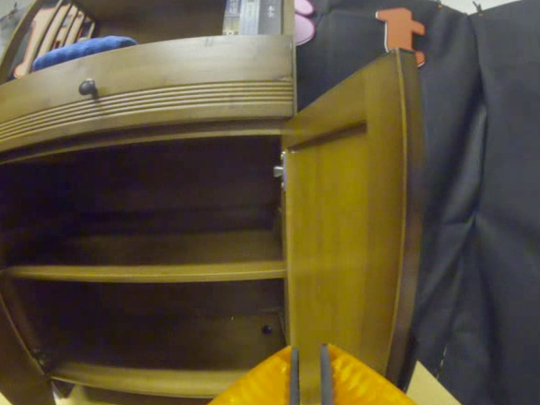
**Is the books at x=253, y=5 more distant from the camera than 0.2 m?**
yes

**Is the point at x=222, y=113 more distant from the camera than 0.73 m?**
no

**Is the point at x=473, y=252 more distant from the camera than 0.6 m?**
yes

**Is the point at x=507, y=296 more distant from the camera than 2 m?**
no

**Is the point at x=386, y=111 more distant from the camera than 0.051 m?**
yes

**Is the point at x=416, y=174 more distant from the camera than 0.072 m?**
yes

